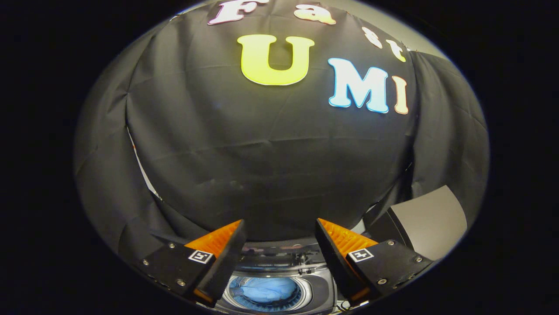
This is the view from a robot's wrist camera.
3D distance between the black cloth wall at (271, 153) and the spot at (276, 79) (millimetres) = 378
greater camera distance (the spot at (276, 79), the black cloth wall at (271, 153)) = black cloth wall at (271, 153)
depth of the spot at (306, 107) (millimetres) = 578
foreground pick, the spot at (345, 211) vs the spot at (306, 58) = spot at (306, 58)
